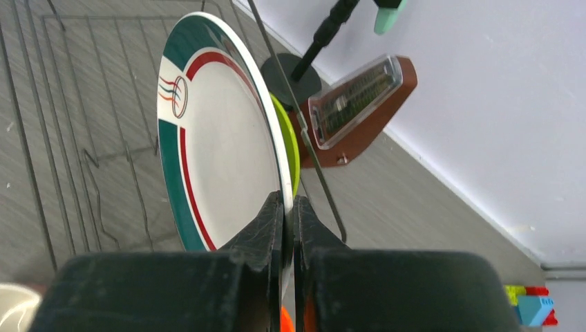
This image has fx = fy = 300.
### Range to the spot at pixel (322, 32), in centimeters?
39.2 cm

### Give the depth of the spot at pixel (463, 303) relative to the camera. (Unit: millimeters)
31 mm

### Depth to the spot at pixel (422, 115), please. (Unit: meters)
0.523 m

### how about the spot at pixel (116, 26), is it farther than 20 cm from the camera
Yes

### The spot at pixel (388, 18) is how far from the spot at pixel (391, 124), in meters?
0.258 m

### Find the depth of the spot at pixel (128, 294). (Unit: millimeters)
31 mm

